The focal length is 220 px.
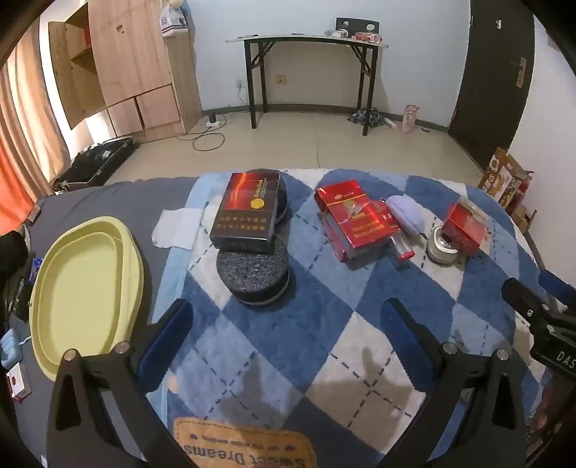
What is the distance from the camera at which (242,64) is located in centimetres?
141.3

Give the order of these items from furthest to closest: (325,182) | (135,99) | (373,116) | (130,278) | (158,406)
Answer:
(373,116), (135,99), (325,182), (130,278), (158,406)

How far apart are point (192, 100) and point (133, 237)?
1749mm

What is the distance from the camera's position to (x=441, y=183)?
32.8 cm

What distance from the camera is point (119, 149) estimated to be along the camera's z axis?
1.216m

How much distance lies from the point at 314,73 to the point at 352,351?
6.543 feet

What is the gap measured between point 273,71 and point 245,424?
205.9 centimetres

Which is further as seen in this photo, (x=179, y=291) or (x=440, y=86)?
(x=440, y=86)

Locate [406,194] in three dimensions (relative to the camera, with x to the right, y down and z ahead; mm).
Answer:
(192, -68, 309)

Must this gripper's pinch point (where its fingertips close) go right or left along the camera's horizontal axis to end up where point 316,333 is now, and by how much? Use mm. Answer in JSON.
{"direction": "right", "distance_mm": 32}

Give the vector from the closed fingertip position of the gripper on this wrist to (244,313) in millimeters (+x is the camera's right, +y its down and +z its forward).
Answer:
(-43, 46, 91)

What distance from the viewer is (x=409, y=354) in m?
0.069

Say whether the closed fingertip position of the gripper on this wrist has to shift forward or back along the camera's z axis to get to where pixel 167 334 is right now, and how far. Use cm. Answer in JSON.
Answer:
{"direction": "back", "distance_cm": 5.5}

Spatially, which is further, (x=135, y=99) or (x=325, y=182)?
(x=135, y=99)

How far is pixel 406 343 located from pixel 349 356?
0.142 m

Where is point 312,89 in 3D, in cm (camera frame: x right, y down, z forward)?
(23.4, -128.6, 160.7)

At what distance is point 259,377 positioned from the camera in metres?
0.184

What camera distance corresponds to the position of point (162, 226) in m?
0.292

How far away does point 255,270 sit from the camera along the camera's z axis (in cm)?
19.6

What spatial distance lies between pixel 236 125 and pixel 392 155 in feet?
3.880

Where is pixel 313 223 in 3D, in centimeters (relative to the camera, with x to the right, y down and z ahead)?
(3.7, -1.9, 28.4)

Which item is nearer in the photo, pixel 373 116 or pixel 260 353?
pixel 260 353

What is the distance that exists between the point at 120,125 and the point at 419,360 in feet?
7.001

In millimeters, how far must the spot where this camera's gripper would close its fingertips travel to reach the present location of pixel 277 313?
101

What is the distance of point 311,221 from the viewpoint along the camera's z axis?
0.285m

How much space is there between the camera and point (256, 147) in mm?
1332

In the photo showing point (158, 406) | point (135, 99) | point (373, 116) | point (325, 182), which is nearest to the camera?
point (158, 406)
